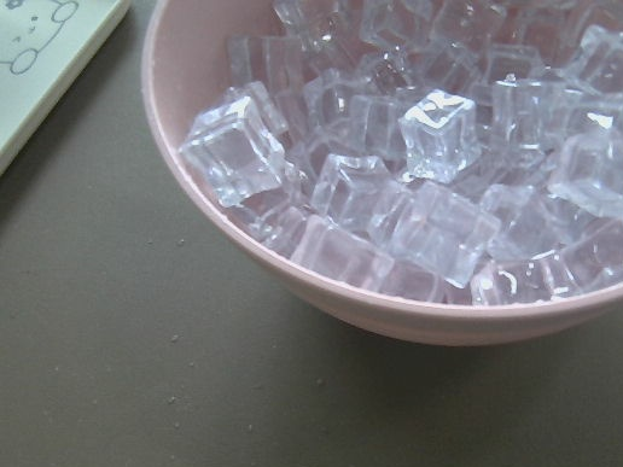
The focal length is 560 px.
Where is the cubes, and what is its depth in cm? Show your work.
Pixel: (459, 158)
Opposite edges: (403, 141), (476, 133)
Size in pixels = sqrt((476 - 403)^2 + (141 - 133)^2) = 73 px
Actual size ≈ 2.8 cm
Distance from the camera = focal length * actual size / size in pixels = 560 * 2.8 / 73 = 21.5 cm
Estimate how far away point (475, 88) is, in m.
0.23
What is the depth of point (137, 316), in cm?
24.1
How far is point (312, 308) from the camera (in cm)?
24.2
